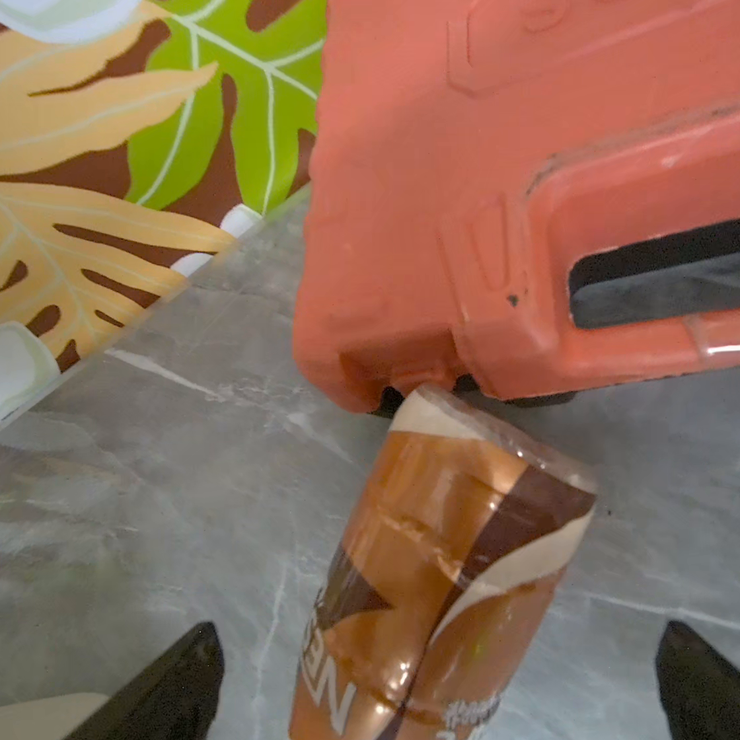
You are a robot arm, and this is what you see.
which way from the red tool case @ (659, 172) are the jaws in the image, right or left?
Left.
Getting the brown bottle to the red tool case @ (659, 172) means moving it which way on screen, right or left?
Right.
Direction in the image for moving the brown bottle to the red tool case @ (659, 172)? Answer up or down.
Up.
